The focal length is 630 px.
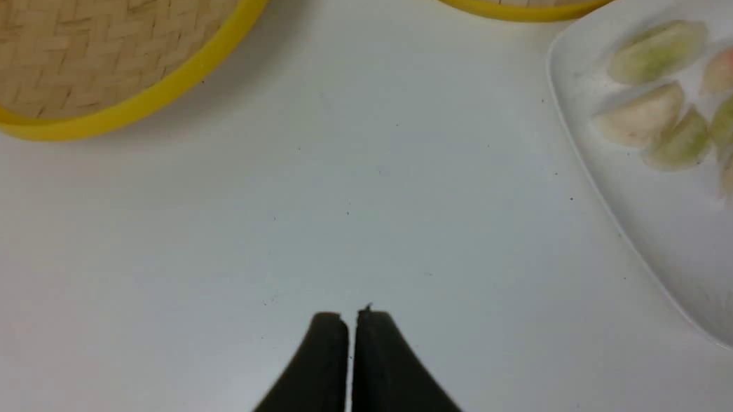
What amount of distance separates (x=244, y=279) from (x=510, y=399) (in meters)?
0.180

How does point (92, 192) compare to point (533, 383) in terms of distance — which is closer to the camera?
point (533, 383)

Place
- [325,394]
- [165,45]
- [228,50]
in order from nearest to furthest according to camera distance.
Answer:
[325,394] < [228,50] < [165,45]

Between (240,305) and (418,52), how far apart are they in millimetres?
212

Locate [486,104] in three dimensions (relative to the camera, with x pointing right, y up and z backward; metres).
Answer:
(0.081, 0.068, -0.431)

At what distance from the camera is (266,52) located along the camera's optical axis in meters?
0.456

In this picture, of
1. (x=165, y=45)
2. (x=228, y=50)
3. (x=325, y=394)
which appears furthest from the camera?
(x=165, y=45)

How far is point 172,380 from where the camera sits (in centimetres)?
39.8

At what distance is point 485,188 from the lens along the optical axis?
415 mm

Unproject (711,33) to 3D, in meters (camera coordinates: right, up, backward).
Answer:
(0.222, 0.111, -0.420)

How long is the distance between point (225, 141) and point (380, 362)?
366 mm

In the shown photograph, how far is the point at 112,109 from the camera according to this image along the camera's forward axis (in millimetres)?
359

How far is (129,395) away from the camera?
0.398m

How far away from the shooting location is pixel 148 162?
44.0 cm

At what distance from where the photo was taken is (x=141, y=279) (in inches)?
16.44

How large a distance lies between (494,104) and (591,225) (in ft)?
0.331

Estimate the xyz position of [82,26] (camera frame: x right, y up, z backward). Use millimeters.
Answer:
(-206, 130, -451)

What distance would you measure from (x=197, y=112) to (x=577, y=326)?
29.0 cm

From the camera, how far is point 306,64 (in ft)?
1.478

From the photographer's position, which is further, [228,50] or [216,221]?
[216,221]

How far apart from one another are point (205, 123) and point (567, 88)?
0.245 m

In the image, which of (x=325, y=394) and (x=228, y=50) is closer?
(x=325, y=394)

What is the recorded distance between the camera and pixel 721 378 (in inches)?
14.71
